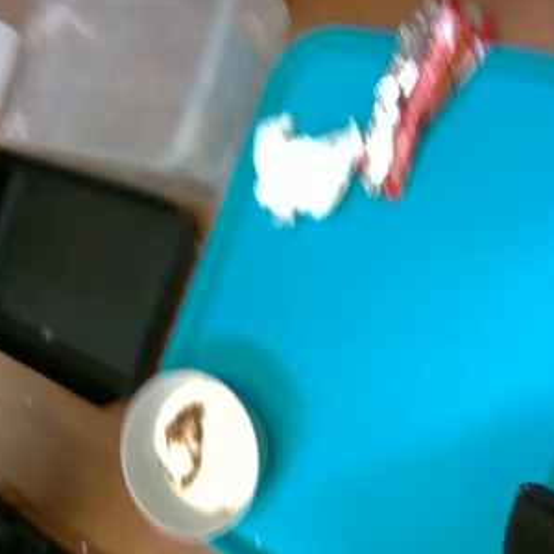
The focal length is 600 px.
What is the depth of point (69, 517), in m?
0.551
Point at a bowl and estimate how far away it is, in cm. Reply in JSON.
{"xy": [189, 388], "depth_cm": 48.2}
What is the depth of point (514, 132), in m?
0.405
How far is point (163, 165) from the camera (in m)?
0.424
